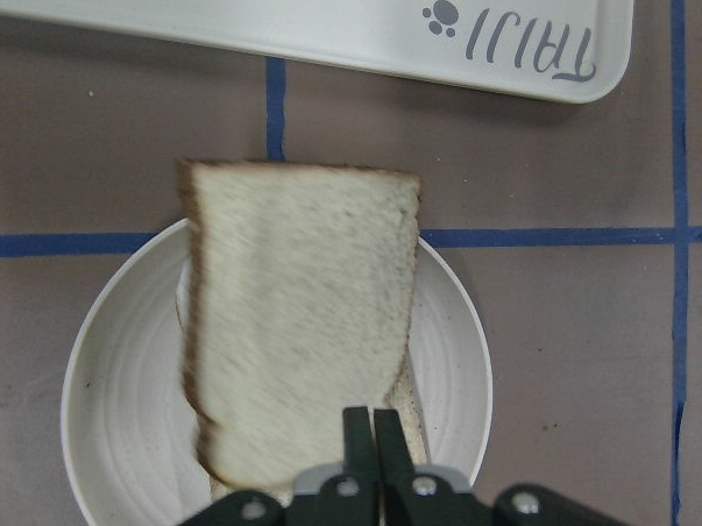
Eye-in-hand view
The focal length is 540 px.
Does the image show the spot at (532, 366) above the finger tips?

Yes.

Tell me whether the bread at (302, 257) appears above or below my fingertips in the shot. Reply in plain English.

The bread at (302, 257) appears above the fingertips in the shot.

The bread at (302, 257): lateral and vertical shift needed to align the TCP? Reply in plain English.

The horizontal and vertical correction to target the bread is 2.4 centimetres left and 4.7 centimetres up.

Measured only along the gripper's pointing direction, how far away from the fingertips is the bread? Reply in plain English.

Ignoring sideways offset, the bread is ahead of the fingertips along the tool axis by 5.9 centimetres.

